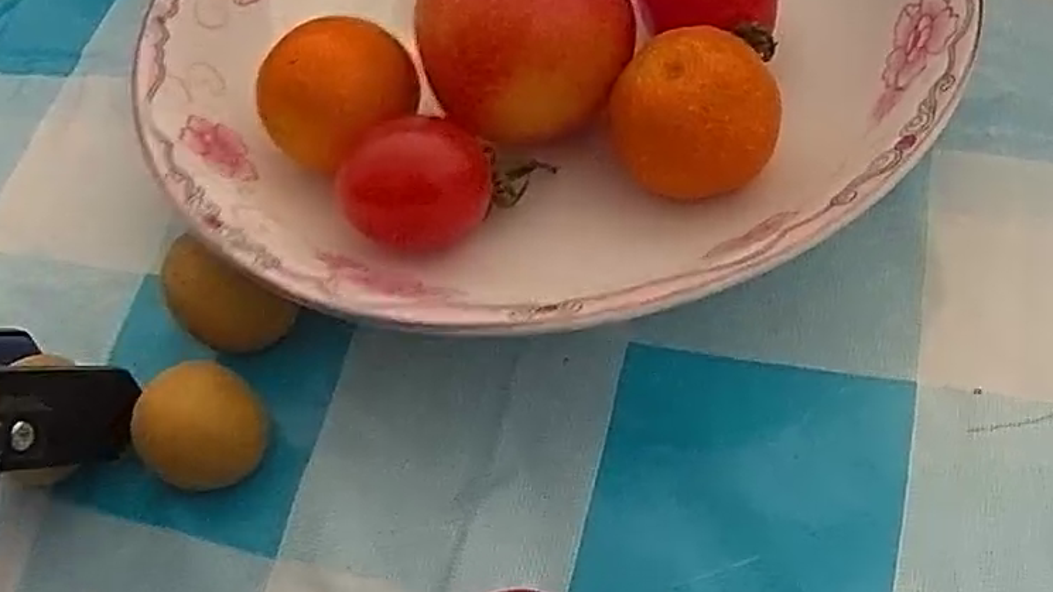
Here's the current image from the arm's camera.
Operator: If the robot grabbed at the view's centre and missed the yellow-green fruit located at <202, 428>, on which side of the yellow-green fruit located at <202, 428> did that attempt land, right or left?
Robot: Right
Operator: From the camera's viewpoint, should the big red-orange fruit located at <523, 27> be moved right or left to close the sideways gap to the yellow-green fruit located at <202, 428>?
Robot: Left
